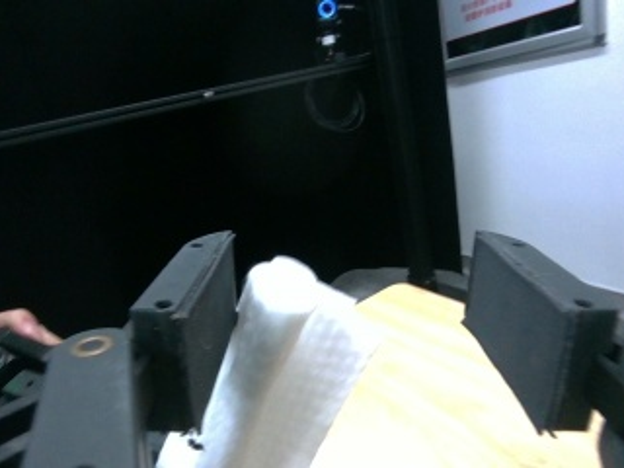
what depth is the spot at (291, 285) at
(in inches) 4 inches.
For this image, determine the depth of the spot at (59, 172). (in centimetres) 116 centimetres.
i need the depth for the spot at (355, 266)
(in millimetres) 1777 millimetres.
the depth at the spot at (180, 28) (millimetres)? 1263 millimetres.
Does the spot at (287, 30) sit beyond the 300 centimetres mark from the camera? No.
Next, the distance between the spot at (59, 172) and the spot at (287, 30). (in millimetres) 854 millimetres.
